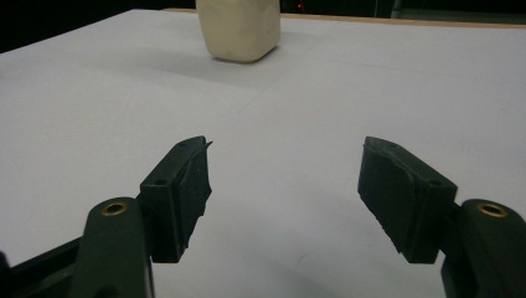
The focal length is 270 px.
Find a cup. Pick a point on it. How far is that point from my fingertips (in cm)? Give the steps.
Where the fingertips would meet: at (283, 164), depth ≈ 11.2 cm
Cup: at (240, 29), depth ≈ 29.5 cm
Forward = object depth - fingertip depth = 29.5 - 11.2 = 18.3 cm
Right of the fingertips ≈ -3.4 cm
Down from the fingertips ≈ -13.8 cm
Distance = √(forward² + right² + down²) = √(18.3² + (-3.4)² + (-13.8)²) = 23.2 cm
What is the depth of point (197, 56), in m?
0.364
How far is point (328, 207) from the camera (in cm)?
15.7
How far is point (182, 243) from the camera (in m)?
0.079
